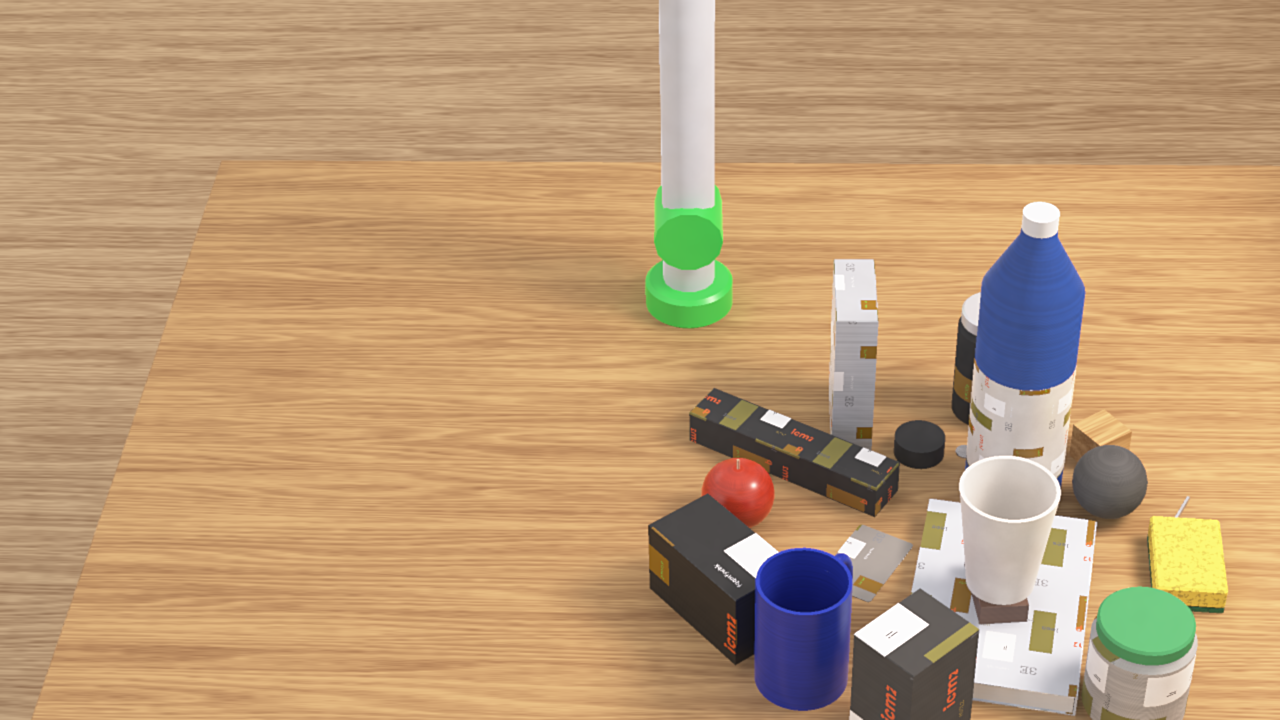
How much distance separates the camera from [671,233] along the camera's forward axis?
221.5cm

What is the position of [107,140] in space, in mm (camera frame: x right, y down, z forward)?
(-933, -385, 3964)

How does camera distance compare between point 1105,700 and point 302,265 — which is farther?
point 302,265

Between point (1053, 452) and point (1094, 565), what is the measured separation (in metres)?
0.106

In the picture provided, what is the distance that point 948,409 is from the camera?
7.132 feet

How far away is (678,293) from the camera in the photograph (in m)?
2.271

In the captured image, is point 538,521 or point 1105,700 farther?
point 538,521

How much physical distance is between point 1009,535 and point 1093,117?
7.351 feet

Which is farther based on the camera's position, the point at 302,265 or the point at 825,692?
the point at 302,265

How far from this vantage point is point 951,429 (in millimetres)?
2150

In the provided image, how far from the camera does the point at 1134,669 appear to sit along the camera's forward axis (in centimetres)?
178.9

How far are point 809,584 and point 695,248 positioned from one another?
0.460 meters

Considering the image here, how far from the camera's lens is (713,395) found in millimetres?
2141

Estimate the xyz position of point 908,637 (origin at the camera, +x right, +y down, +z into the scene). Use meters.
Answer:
(0.209, 0.216, 1.758)

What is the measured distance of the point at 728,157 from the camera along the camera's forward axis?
152.70 inches

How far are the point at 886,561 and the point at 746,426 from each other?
0.193m

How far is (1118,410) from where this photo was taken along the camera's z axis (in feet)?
7.110

